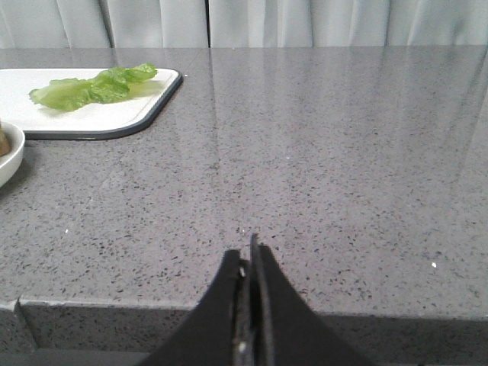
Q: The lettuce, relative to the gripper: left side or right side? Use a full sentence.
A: To grasp the lettuce, the jaws have to slide left.
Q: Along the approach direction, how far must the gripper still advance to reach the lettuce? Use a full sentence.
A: For the fingertips to be even with the lettuce, the arm must advance 36.1 cm.
